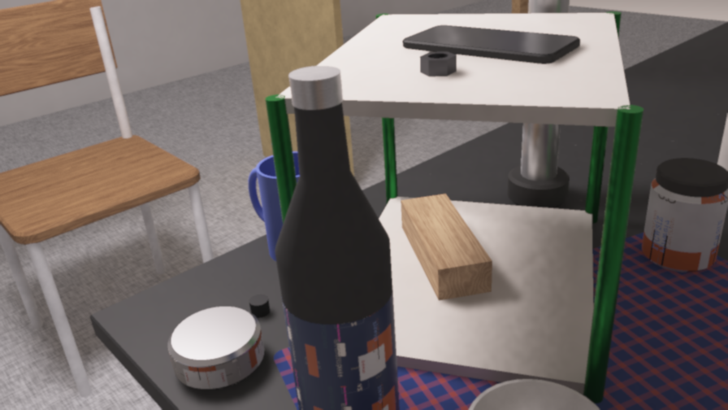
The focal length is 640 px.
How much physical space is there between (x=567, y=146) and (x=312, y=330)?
0.71m

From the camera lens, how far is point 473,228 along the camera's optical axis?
0.77m

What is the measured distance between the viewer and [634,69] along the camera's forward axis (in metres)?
1.34

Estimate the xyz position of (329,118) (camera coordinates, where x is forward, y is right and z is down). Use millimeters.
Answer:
(368, -20, -50)

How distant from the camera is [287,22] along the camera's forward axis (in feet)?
7.72

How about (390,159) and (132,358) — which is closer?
(132,358)

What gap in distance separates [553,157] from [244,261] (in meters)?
0.41

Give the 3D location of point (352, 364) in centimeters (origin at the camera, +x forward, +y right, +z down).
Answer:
(42.0, -0.8, 10.5)

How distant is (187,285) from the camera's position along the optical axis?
0.73m

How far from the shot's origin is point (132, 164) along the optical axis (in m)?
1.64

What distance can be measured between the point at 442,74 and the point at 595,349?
25.0 centimetres

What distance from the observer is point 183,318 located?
2.206ft

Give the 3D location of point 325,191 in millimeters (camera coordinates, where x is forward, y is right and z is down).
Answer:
(384, -23, -8)

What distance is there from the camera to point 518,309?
62.7cm

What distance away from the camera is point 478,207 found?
32.23 inches

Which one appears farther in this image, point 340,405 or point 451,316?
point 451,316

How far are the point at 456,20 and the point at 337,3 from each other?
1.53 metres

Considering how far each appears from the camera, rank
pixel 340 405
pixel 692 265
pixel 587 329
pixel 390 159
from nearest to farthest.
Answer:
pixel 340 405 < pixel 587 329 < pixel 692 265 < pixel 390 159

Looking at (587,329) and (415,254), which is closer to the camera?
(587,329)

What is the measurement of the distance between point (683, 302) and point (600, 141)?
0.667 ft

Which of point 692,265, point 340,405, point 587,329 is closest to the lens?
point 340,405

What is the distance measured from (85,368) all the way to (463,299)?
1.33m

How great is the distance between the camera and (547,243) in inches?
28.79
